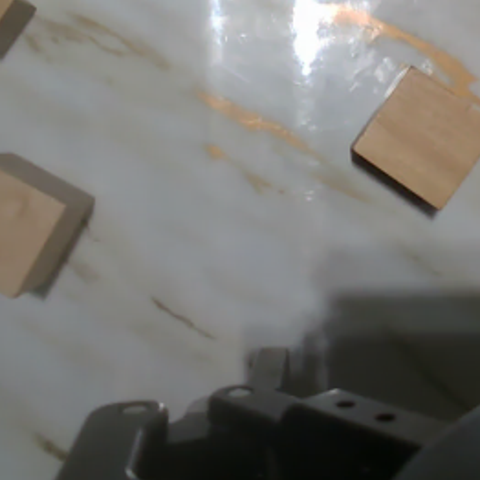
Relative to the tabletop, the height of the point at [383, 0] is 0 millimetres.
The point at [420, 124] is 47 millimetres above the tabletop.
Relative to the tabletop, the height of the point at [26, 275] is 47 millimetres.
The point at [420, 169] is 47 millimetres above the tabletop.
